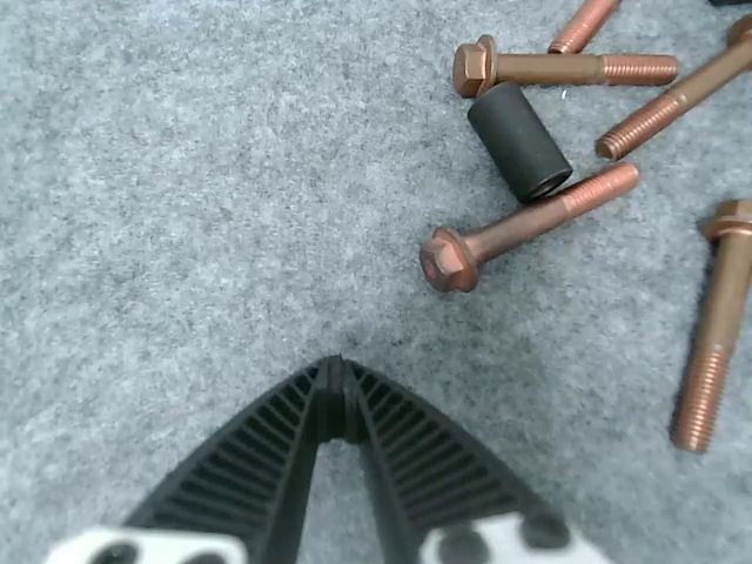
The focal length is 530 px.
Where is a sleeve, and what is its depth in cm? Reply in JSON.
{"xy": [521, 140], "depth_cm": 15.9}
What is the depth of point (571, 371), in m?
0.16
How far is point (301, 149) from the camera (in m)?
0.17
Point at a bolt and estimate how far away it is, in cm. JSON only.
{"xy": [529, 223], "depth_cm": 15.7}
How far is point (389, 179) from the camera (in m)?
0.17
